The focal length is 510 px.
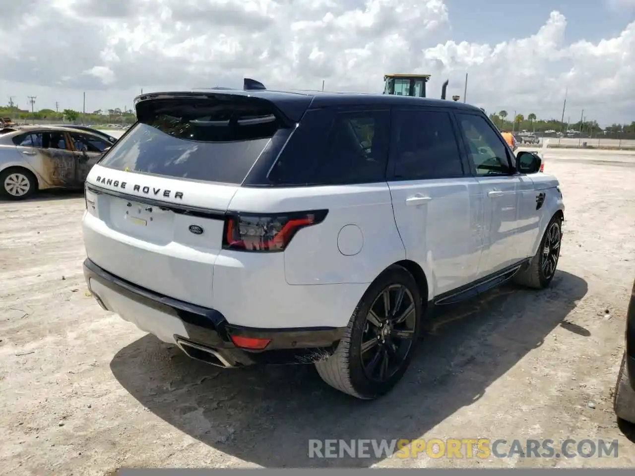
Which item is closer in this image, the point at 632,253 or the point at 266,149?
the point at 266,149

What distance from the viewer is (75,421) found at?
2996mm

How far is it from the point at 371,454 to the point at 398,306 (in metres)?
0.92

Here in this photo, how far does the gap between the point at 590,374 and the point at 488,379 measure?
2.56 ft

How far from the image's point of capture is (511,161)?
464cm

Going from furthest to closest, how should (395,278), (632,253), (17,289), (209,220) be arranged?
(632,253) > (17,289) > (395,278) > (209,220)

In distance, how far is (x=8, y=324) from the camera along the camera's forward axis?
14.0ft

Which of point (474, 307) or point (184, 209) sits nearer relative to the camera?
point (184, 209)

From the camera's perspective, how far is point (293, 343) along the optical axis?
2730 mm

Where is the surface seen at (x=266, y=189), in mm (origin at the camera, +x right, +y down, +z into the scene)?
(-255, -246, 2584)

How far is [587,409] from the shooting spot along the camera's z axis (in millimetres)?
3293

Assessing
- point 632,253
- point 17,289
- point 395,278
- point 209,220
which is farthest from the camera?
point 632,253

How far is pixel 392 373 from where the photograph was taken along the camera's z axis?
3.38m

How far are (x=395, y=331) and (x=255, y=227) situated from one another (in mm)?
1317

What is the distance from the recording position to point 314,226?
2658 mm

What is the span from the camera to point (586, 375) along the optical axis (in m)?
3.73

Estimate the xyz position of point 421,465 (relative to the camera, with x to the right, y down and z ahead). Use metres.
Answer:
(0.55, 1.21, 2.72)

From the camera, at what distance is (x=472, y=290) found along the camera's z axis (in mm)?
4102

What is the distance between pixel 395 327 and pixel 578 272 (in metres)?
4.01

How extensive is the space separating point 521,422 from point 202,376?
2086 millimetres

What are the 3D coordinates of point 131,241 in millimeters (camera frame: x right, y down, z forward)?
(-1072, 19, 2969)

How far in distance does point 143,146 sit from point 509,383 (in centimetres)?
295
